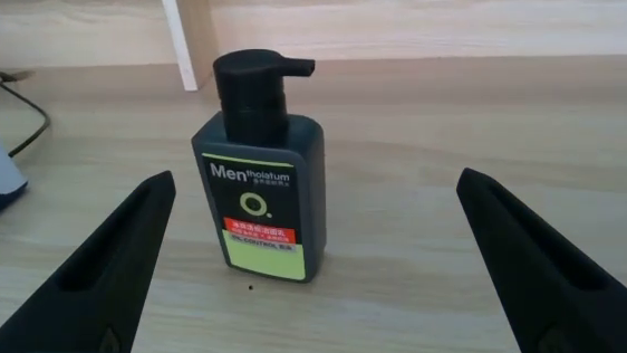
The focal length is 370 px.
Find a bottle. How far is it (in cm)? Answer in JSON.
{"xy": [257, 145], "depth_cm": 17.8}
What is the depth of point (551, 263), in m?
0.081
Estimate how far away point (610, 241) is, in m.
0.243
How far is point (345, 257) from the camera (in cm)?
25.2
